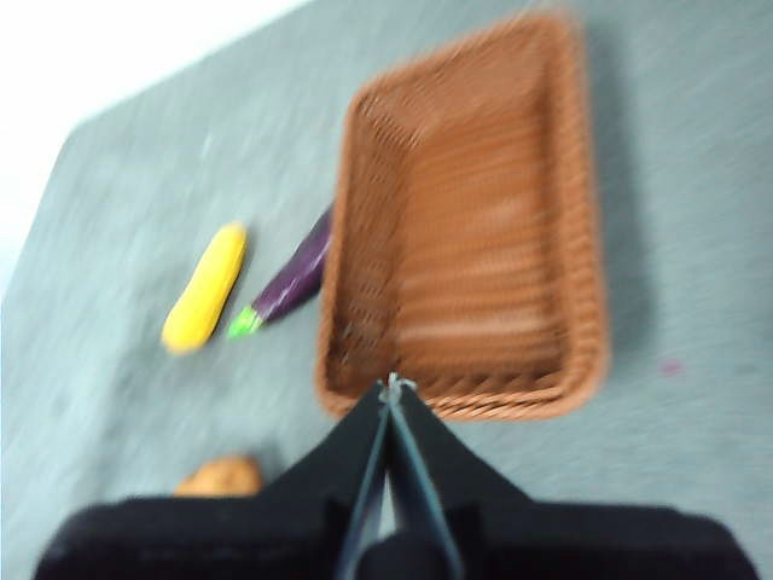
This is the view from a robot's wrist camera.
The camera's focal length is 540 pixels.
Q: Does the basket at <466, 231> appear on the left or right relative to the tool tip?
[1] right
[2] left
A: 1
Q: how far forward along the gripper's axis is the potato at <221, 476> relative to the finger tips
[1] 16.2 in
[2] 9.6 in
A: 2
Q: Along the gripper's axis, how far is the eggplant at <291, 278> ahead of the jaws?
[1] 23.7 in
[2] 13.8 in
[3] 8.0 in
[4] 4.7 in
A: 2
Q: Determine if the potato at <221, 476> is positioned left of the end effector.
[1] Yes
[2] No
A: 1
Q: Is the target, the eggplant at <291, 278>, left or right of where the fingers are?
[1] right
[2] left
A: 2
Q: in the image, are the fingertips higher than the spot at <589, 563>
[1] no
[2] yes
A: 2
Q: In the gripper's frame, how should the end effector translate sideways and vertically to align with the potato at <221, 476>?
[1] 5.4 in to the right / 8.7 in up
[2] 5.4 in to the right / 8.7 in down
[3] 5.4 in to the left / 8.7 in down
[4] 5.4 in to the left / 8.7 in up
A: 3
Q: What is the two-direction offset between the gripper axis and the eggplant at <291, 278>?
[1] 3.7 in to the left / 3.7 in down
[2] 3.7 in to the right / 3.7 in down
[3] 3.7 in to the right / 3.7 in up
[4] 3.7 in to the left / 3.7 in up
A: 1
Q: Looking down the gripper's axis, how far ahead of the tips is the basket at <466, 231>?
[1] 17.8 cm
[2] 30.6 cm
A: 2
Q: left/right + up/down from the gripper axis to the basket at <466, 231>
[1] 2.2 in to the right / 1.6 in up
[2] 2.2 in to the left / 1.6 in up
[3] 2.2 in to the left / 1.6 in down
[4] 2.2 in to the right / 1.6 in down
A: 4
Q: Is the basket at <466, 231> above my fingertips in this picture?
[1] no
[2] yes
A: 2
